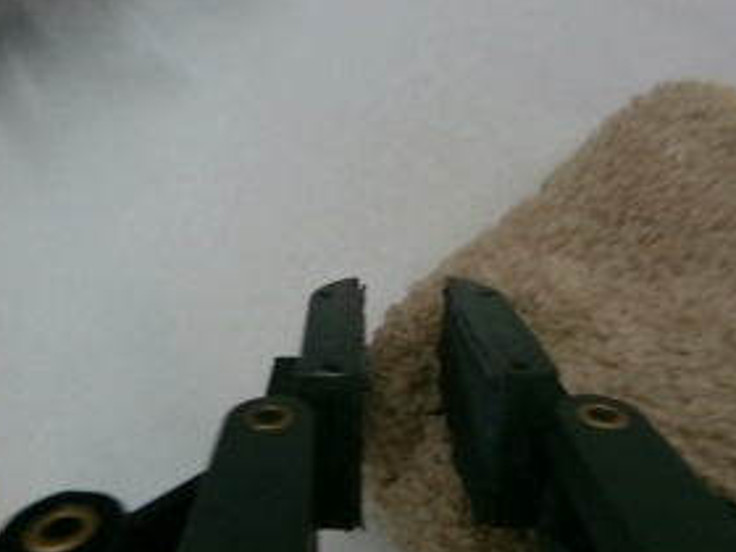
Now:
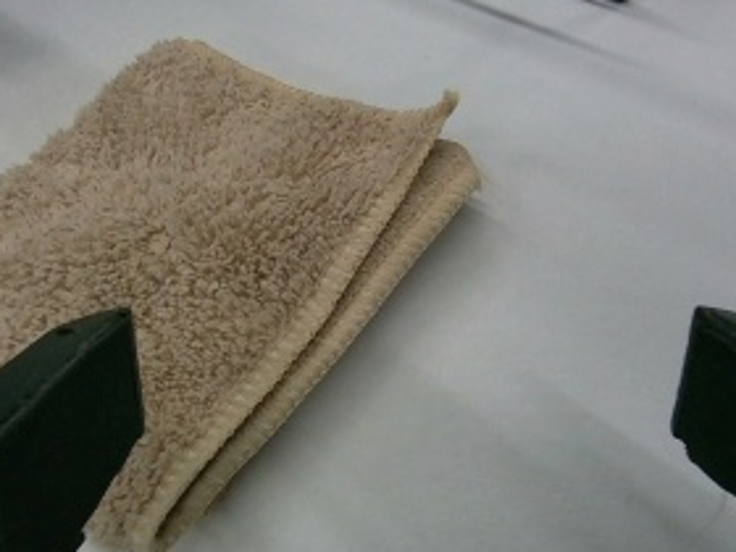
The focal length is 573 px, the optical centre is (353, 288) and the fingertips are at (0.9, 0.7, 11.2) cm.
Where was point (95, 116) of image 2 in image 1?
[600, 189]
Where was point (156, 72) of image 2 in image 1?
[676, 129]
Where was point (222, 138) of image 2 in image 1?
out of view
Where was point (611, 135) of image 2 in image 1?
out of view
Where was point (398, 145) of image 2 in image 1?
out of view
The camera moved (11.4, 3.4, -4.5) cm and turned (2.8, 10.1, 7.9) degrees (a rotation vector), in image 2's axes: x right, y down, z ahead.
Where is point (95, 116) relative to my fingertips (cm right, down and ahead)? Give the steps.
In image 1: (600, 189)
Lens distortion: small
With the camera's turn undone = (600, 189) rotated by (-2.8, -10.1, -7.9) degrees = (474, 198)
Parallax in x = 474 - 95 = 379 px
Pixels from centre = 474 - 353 = 121 px
Depth = (focal length * move right - pixels from centre * move ahead) / parallax = (573 * 11.4 - 121 * (-4.5)) / 379 = (6532.2 - (-544.5)) / 379 = 7076.7 / 379 = 18.7 cm
Right of the camera = (x - centre x) * depth / focal length = (95 - 353) * 18.7 / 573 = -8.4 cm
Down from the camera = (y - centre y) * depth / focal length = (116 - 288) * 18.7 / 573 = -5.6 cm
From the fingertips = (right, down, depth) - fingertips = (-8.4, -5.6, 18.7) - (0.9, 0.7, 11.2) = (-9.3, -6.3, 7.5) cm
Between the fingers? no
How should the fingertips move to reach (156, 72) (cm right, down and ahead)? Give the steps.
In image 1: (676, 129)
Lens distortion: small
With the camera's turn undone = (676, 129) rotated by (-2.8, -10.1, -7.9) degrees = (531, 137)
Parallax in x = 531 - 156 = 375 px
Pixels from centre = 531 - 353 = 178 px
Depth = (focal length * move right - pixels from centre * move ahead) / parallax = (573 * 11.4 - 178 * (-4.5)) / 375 = (6532.2 - (-801)) / 375 = 7333.2 / 375 = 19.6 cm
Right of the camera = (x - centre x) * depth / focal length = (156 - 353) * 19.6 / 573 = -6.7 cm
Down from the camera = (y - centre y) * depth / focal length = (72 - 288) * 19.6 / 573 = -7.4 cm
From the fingertips = (right, down, depth) - fingertips = (-6.7, -7.4, 19.6) - (0.9, 0.7, 11.2) = (-7.6, -8.1, 8.4) cm
Between the fingers? no
